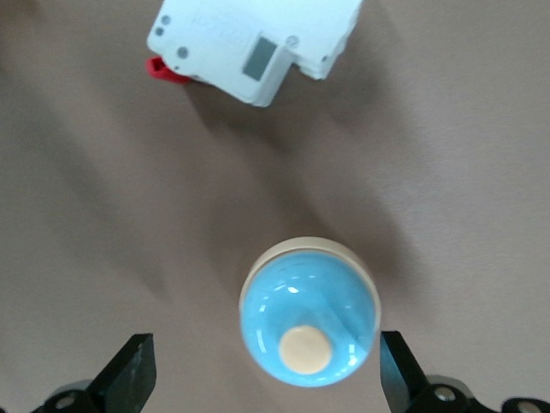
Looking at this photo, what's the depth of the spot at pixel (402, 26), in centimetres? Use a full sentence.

The spot at pixel (402, 26) sits 15.4 centimetres from the camera.

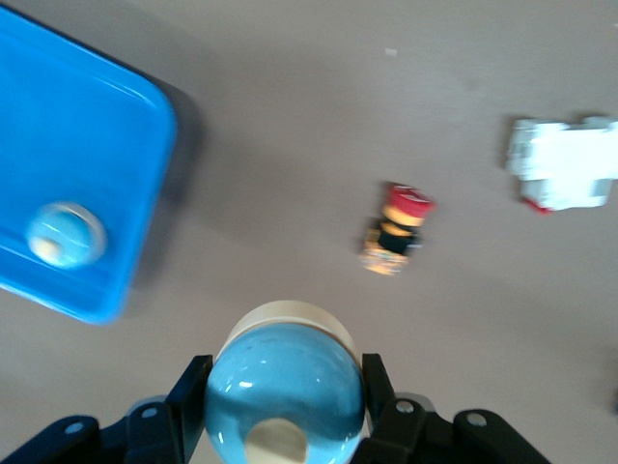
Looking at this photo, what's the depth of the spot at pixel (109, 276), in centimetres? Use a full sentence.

The spot at pixel (109, 276) sits 40.0 centimetres from the camera.

